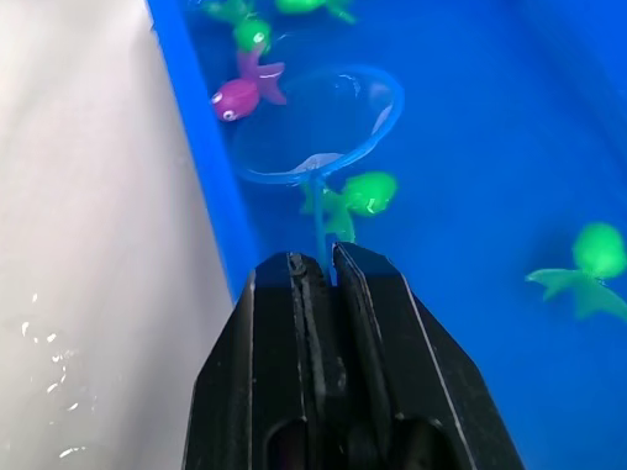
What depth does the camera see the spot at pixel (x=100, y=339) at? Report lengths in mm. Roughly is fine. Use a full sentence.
The distance from the camera to the spot at pixel (x=100, y=339) is 192 mm.
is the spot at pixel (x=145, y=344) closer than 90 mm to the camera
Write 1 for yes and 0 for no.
0
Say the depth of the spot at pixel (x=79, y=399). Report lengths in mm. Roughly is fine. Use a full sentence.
Along the camera's viewing axis, the spot at pixel (x=79, y=399) is 184 mm out.
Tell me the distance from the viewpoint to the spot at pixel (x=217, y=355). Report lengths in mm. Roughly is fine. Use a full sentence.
Along the camera's viewing axis, the spot at pixel (x=217, y=355) is 65 mm out.
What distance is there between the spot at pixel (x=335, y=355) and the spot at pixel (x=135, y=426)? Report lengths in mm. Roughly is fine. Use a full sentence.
In the real scene, the spot at pixel (x=335, y=355) and the spot at pixel (x=135, y=426) are separated by 146 mm, point to point.
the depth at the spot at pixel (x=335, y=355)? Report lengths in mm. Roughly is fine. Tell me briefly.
The depth of the spot at pixel (x=335, y=355) is 65 mm.
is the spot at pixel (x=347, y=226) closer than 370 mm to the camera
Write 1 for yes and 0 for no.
1
